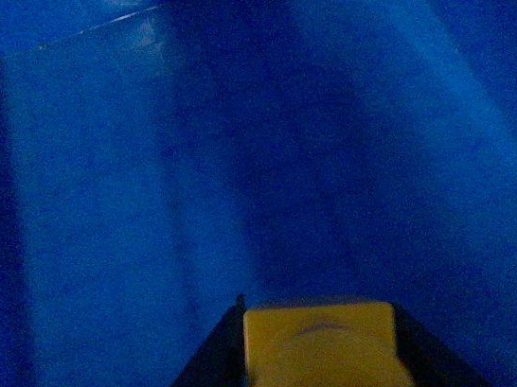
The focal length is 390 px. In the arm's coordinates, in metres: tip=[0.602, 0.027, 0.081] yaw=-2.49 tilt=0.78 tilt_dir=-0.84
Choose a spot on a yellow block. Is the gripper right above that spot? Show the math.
Yellow block: at (327, 378)
Where the gripper would land: (312, 324)
Offset right in the picture ≈ 0.002 m
Offset up in the picture ≈ -0.010 m
Picture right, in the arm's axes = (cos(yaw), sin(yaw)) = (cos(-2.49), sin(-2.49)) = (-0.795, -0.606)
Picture up, in the arm's axes = (-sin(yaw), cos(yaw)) = (0.606, -0.795)
Move = offset right * picture right + offset up * picture up = 0.002 * (-0.795, -0.606) + (-0.010) * (0.606, -0.795) = (-0.008, 0.007) m
New position = tip + move = (0.602, 0.027) + (-0.008, 0.007) = (0.594, 0.034) m
Distance to move = sqrt((-0.008)^2 + 0.007^2) = 0.011 m
Lined up (within 0.02 m)? 0.011 < 0.02, so yes
